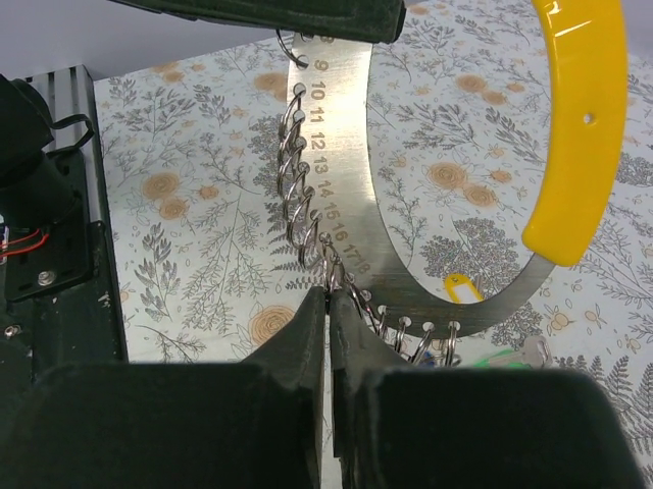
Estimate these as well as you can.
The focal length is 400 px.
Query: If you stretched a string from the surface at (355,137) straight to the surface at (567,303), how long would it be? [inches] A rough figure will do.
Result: 11
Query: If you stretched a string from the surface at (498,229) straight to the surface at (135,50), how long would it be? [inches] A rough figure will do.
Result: 22
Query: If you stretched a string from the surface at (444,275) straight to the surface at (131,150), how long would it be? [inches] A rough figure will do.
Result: 15
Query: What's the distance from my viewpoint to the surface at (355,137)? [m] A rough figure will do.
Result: 0.12
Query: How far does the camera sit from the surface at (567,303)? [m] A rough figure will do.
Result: 0.32
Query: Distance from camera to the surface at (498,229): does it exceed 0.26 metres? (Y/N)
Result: Y
